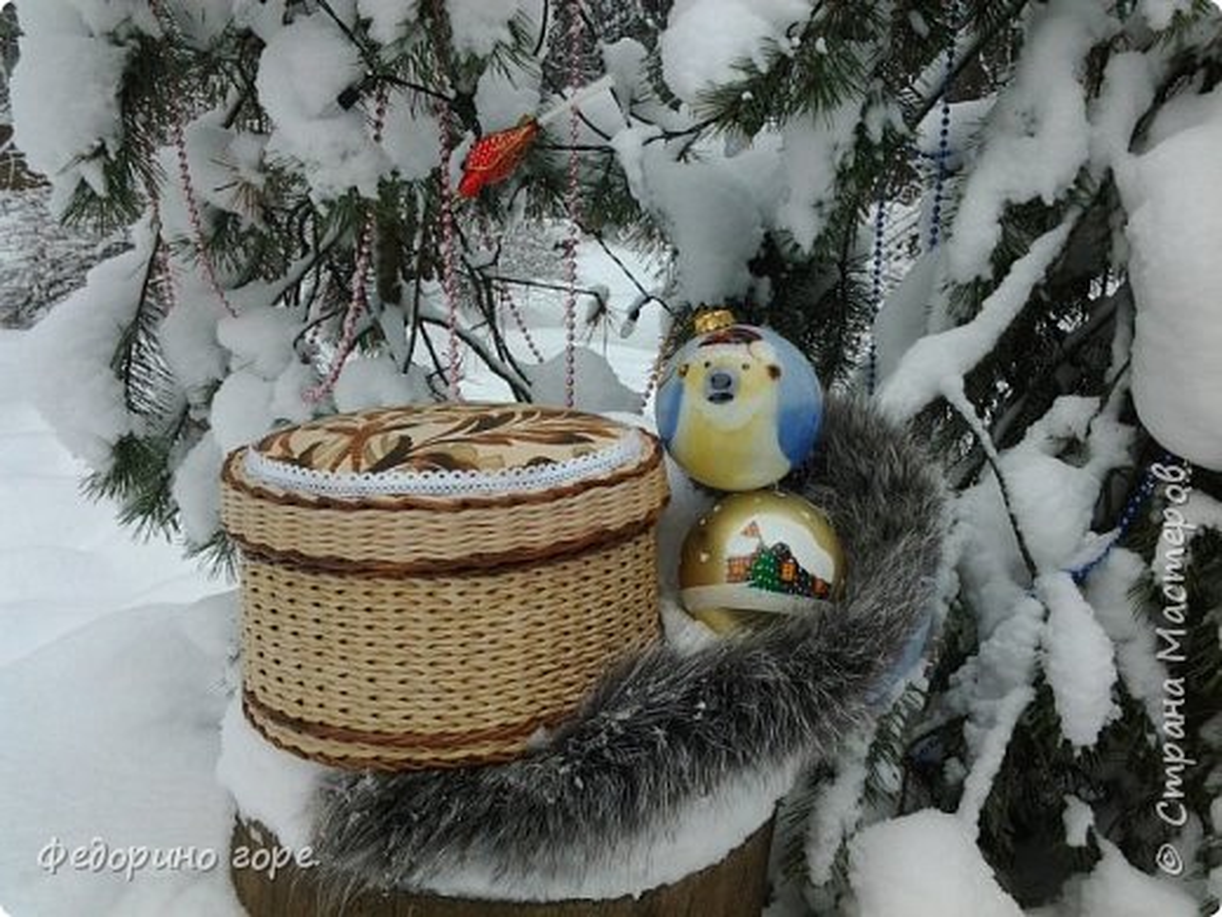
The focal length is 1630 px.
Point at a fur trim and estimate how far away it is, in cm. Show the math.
Position in the image: (680, 699)
Edge pixels: (351, 887), (943, 530)
Span in pixels = √((943 - 351)² + (887 - 530)²) = 691 px
True span ≈ 34.5 cm
Depth = focal length × true span / span in pixels = 1630 × 34.5 / 691 = 81.4 cm
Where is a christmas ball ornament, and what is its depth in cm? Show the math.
Position in the image: (739, 405)
Edge pixels: (720, 311), (755, 487)
Span in pixels = √((755 - 720)² + (487 - 311)²) = 179 px
True span ≈ 9.9 cm
Depth = focal length × true span / span in pixels = 1630 × 9.9 / 179 = 90.2 cm
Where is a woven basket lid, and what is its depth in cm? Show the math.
Position in the image: (442, 485)
Edge pixels: (226, 499), (663, 476)
Span in pixels = √((663 - 226)² + (499 - 476)²) = 438 px
True span ≈ 21.5 cm
Depth = focal length × true span / span in pixels = 1630 × 21.5 / 438 = 80.0 cm
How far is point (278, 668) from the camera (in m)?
0.824
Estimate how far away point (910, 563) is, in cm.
88.9
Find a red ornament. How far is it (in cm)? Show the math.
Position in the image: (497, 156)
Edge pixels: (459, 191), (536, 121)
Span in pixels = √((536 - 459)² + (191 - 121)²) = 104 px
True span ≈ 6.0 cm
Depth = focal length × true span / span in pixels = 1630 × 6.0 / 104 = 94.0 cm
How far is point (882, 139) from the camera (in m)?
0.973
